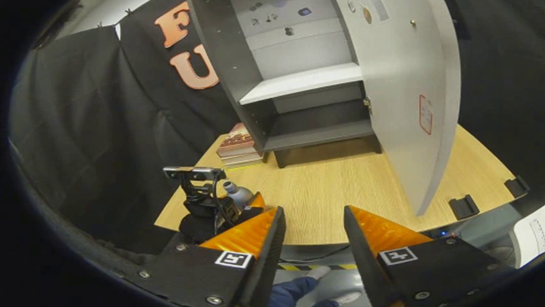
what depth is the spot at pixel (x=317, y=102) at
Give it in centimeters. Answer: 95.2 cm
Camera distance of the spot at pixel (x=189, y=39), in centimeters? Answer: 84.8 cm
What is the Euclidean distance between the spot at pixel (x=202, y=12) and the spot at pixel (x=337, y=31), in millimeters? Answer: 596 mm
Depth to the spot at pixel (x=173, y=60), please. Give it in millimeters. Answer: 909 mm
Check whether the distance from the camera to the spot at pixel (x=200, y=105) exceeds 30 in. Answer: yep
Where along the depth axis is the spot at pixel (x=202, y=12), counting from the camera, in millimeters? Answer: 409 mm
